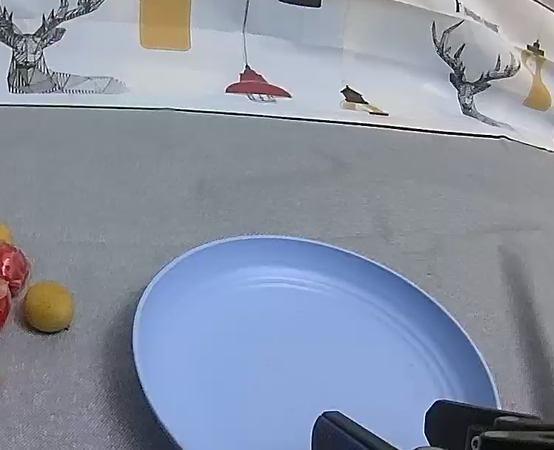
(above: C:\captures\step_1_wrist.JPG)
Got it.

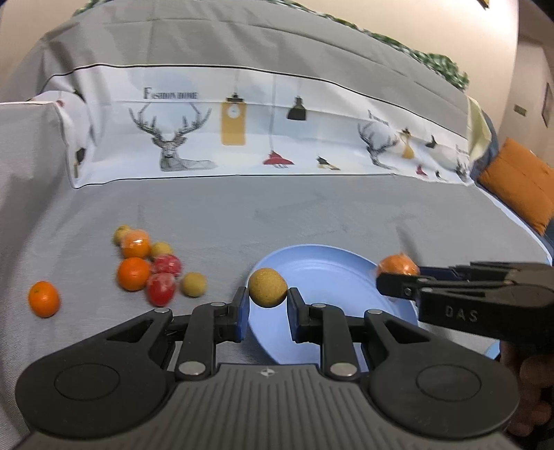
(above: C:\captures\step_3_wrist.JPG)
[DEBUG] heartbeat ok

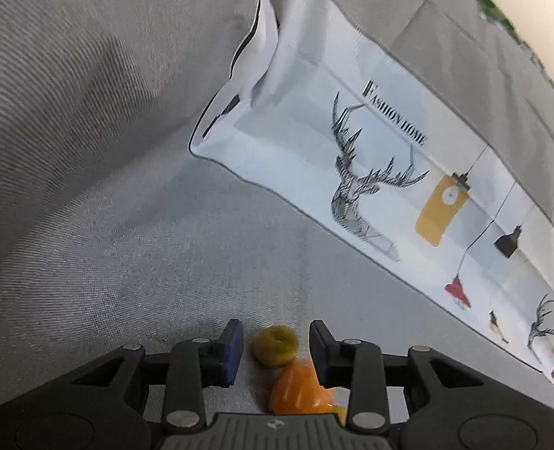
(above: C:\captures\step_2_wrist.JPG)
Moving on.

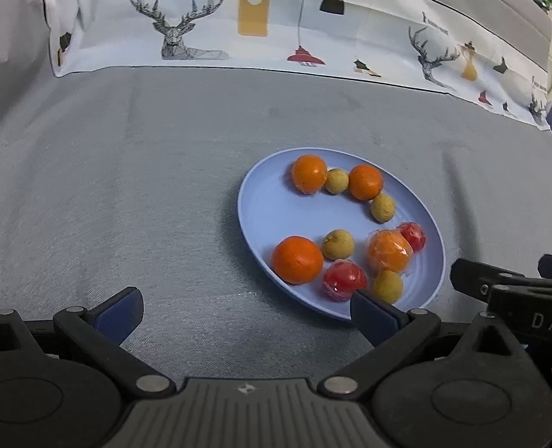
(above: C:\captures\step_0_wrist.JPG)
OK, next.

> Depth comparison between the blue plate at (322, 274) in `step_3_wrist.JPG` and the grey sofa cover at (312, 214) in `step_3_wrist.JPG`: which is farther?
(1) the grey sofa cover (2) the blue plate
1
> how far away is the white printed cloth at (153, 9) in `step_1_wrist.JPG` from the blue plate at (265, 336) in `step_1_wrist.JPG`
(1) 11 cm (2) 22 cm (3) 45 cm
3
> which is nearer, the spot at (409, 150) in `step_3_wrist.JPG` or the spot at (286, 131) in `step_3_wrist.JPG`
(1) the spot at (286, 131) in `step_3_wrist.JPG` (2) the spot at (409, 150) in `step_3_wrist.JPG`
1
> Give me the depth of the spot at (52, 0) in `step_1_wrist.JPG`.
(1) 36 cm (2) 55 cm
2
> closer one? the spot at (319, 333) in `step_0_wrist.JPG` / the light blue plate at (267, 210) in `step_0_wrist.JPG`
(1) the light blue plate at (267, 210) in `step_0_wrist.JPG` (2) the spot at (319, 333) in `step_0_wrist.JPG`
2
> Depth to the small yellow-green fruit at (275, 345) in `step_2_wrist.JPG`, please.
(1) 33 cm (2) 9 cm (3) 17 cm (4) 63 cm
3
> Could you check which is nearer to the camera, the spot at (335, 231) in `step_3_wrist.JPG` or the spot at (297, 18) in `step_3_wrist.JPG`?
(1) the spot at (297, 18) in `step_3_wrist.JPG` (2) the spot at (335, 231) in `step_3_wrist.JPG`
2
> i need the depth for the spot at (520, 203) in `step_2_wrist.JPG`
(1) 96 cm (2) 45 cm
2
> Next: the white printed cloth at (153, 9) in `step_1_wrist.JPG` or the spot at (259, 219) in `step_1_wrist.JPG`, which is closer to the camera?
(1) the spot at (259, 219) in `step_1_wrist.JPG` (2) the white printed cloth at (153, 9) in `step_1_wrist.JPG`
1
